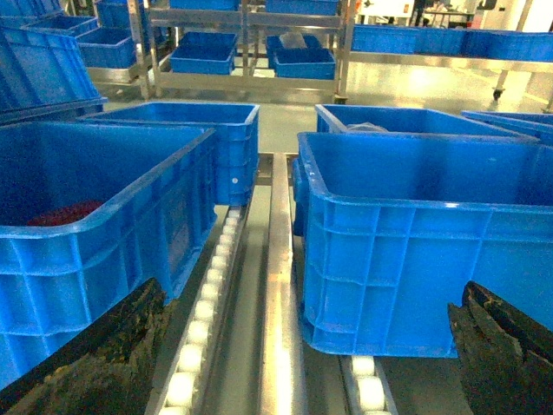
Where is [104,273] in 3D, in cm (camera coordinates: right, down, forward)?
(-12.2, 4.7, 24.9)

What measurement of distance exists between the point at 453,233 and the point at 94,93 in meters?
0.974

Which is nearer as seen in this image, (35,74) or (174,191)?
(174,191)

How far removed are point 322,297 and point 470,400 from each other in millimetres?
226

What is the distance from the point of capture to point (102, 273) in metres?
0.245

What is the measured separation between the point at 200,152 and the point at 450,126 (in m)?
0.676

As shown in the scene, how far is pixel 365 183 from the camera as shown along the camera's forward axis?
0.604 metres

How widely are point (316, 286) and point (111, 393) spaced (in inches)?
10.28

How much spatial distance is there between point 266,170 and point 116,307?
98.4 cm

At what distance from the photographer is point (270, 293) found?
0.408 m

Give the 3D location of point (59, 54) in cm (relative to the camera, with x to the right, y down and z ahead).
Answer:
(-52.2, -37.0, 85.9)

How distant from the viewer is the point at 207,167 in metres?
0.557

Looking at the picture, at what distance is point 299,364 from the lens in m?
0.316

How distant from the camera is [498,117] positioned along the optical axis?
865 mm

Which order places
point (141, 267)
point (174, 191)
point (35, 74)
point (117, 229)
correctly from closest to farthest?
point (117, 229)
point (141, 267)
point (174, 191)
point (35, 74)

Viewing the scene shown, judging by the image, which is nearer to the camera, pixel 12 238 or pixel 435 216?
pixel 12 238

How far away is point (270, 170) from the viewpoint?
1059 mm

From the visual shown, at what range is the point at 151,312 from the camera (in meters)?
0.091

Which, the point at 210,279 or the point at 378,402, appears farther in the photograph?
the point at 210,279

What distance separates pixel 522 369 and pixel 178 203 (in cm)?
39.0

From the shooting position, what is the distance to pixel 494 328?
3.18 inches

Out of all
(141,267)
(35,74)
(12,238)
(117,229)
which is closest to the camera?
(12,238)

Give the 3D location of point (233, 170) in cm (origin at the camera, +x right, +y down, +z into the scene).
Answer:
(-8.0, -7.0, 66.7)
